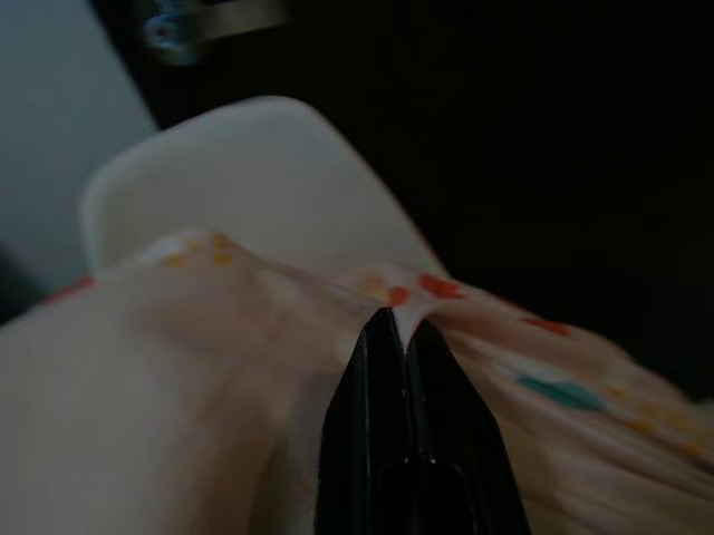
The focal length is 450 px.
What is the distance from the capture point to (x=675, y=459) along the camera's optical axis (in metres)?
0.106

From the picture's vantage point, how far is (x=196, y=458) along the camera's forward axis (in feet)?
0.276

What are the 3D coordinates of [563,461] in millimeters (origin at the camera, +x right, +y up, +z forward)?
(49, -48, 108)

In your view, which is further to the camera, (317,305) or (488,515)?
(317,305)

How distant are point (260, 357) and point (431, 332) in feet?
0.158

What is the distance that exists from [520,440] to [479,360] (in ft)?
0.070

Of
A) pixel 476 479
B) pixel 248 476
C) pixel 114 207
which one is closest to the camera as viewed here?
pixel 476 479

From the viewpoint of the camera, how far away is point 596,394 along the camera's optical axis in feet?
0.378

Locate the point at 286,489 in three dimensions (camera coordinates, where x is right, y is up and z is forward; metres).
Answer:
(-0.014, -0.044, 0.087)

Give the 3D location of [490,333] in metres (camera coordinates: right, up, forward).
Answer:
(0.036, -0.019, 0.122)

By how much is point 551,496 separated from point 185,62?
0.409m

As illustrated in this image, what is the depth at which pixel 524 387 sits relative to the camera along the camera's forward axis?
11.6 centimetres

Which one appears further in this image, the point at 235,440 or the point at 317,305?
the point at 317,305

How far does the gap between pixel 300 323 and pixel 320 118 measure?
329 millimetres

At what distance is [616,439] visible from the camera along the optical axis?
0.108 m

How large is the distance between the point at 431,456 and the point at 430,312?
4.7 centimetres

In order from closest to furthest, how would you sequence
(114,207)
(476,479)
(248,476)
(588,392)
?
(476,479) < (248,476) < (588,392) < (114,207)

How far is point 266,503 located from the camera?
0.085 meters

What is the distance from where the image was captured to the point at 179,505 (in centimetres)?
7.8

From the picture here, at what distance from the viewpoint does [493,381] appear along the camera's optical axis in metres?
0.117

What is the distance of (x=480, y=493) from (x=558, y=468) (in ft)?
0.186

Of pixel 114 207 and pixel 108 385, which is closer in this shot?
pixel 108 385

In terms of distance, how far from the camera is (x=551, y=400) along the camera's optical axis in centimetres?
11.4
